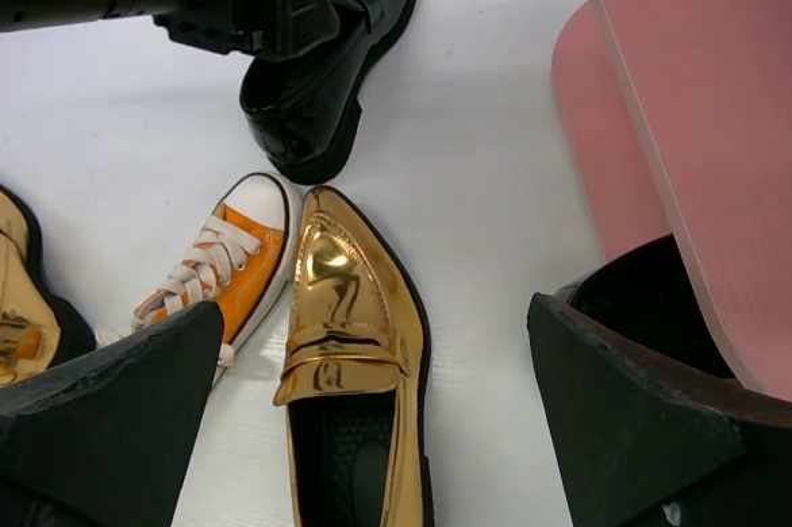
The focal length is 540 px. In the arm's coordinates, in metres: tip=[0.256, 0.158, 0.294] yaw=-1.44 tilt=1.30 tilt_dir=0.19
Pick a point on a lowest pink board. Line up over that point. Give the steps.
Lowest pink board: pixel (706, 0)
Spot straight below the gripper: (474, 412)
Error right in the picture: about 0.141 m
Error up in the picture: about 0.160 m
Picture right, in the arm's axes = (cos(yaw), sin(yaw)) = (cos(-1.44), sin(-1.44)) = (0.130, -0.991)
Picture up, in the arm's axes = (-sin(yaw), cos(yaw)) = (0.991, 0.130)
Move = error right * picture right + error up * picture up = 0.141 * (0.130, -0.991) + 0.160 * (0.991, 0.130) = (0.177, -0.119) m
New position = tip + move = (0.256, 0.158) + (0.177, -0.119) = (0.433, 0.039) m
Length of the move = sqrt(0.177^2 + (-0.119)^2) = 0.213 m
Lined up before moving (within 0.02 m)? 0.213 >= 0.02, so no
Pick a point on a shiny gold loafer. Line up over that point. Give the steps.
Shiny gold loafer: pixel (364, 497)
Spot straight below the gripper: (474, 412)
Error right in the picture: about -0.073 m
Error up in the picture: about -0.055 m
Picture right, in the arm's axes = (cos(yaw), sin(yaw)) = (cos(-1.44), sin(-1.44)) = (0.130, -0.991)
Picture up, in the arm's axes = (-sin(yaw), cos(yaw)) = (0.991, 0.130)
Move = error right * picture right + error up * picture up = -0.073 * (0.130, -0.991) + (-0.055) * (0.991, 0.130) = (-0.064, 0.065) m
New position = tip + move = (0.256, 0.158) + (-0.064, 0.065) = (0.192, 0.223) m
Length of the move = sqrt((-0.064)^2 + 0.065^2) = 0.091 m
Lined up before moving (within 0.02 m)? 0.091 >= 0.02, so no
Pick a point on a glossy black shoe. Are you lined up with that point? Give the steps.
Glossy black shoe: pixel (300, 106)
Spot straight below the gripper: (474, 412)
Error right in the picture: about -0.106 m
Error up in the picture: about 0.220 m
Picture right, in the arm's axes = (cos(yaw), sin(yaw)) = (cos(-1.44), sin(-1.44)) = (0.130, -0.991)
Picture up, in the arm's axes = (-sin(yaw), cos(yaw)) = (0.991, 0.130)
Move = error right * picture right + error up * picture up = -0.106 * (0.130, -0.991) + 0.220 * (0.991, 0.130) = (0.204, 0.134) m
New position = tip + move = (0.256, 0.158) + (0.204, 0.134) = (0.460, 0.292) m
Length of the move = sqrt(0.204^2 + 0.134^2) = 0.244 m
Lined up (within 0.02 m)? 0.244 >= 0.02, so no
